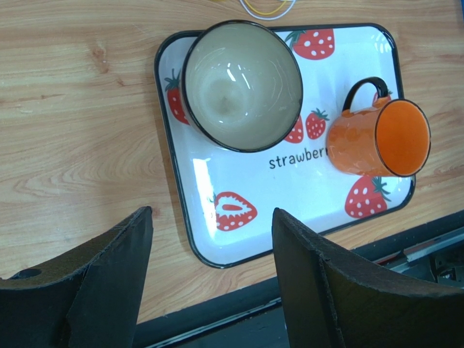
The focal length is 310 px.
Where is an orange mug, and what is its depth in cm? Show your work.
Pixel: (397, 133)
Opposite edges: (341, 114), (426, 159)
Apparent size = sqrt((426 - 341)^2 + (159 - 114)^2) = 96 px
Actual size ≈ 11.2 cm
Distance = focal length * actual size / apparent size = 310 * 11.2 / 96 = 36.2 cm
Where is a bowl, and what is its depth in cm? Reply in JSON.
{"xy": [242, 87], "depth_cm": 36.1}
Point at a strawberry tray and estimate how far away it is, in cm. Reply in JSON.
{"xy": [234, 184], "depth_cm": 37.4}
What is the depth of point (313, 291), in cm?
8.6
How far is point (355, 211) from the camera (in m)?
0.434
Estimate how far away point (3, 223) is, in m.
0.294
